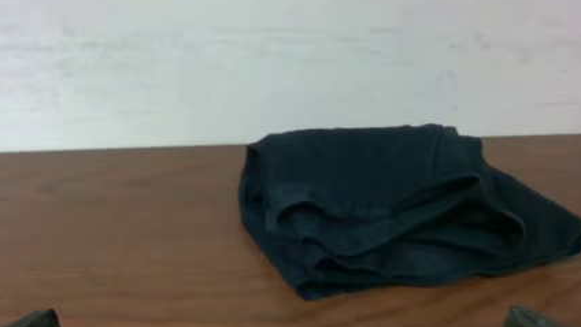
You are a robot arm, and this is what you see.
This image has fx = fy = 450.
I'm curious how wide the black garment is. Roughly is fine. Tell me briefly.
About 11 inches across.
